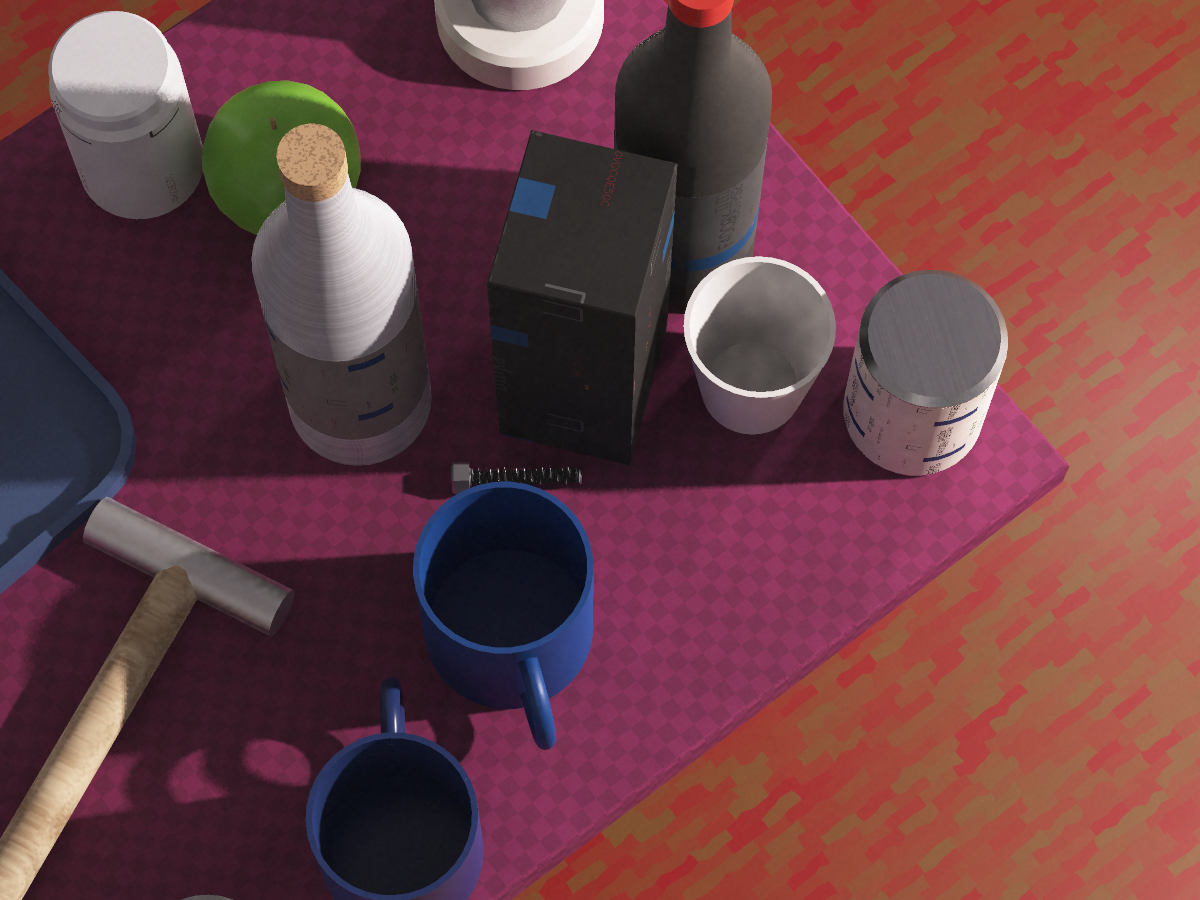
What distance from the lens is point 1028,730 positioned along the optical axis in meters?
2.470

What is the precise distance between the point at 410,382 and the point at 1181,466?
1.169 metres

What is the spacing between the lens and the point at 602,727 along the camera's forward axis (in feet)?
5.102

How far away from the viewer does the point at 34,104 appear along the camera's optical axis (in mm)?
2657

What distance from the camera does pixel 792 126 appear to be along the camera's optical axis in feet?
8.702

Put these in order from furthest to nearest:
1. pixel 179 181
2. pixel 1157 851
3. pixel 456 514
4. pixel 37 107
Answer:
pixel 37 107 → pixel 1157 851 → pixel 179 181 → pixel 456 514

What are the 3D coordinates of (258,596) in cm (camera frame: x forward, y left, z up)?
(155.1, 17.4, -7.5)

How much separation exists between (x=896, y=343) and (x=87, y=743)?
1.479ft

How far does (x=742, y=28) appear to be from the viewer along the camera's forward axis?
2.684m

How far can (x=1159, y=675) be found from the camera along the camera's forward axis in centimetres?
248.6

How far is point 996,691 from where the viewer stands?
248.1 cm

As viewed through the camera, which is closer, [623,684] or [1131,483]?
[623,684]

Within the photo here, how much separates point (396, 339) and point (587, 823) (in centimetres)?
26.8

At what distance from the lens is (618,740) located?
1553mm

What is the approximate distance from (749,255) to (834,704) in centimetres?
92.4

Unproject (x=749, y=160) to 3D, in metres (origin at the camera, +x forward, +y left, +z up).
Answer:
(1.479, -0.073, 0.141)

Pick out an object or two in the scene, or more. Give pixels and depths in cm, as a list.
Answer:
- jar (126,114): 153.7 cm
- cup (757,341): 162.1 cm

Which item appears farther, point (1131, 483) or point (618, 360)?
point (1131, 483)
